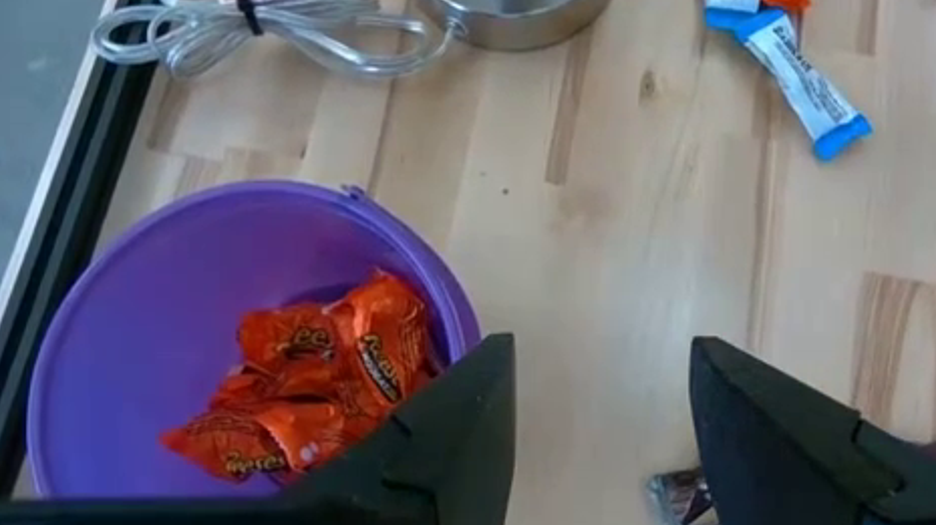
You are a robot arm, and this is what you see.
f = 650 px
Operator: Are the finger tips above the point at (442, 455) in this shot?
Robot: Yes.
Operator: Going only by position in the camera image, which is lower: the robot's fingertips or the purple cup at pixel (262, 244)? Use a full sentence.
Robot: In the camera image, the robot's fingertips appear lower than the purple cup at pixel (262, 244).
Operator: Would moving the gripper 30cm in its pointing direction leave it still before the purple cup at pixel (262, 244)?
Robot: No.
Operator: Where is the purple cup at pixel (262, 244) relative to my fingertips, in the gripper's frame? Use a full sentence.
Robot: In the end effector's own frame, reaching the purple cup at pixel (262, 244) takes a move of 13.0cm to the left, 3.5cm down and 15.9cm forward.
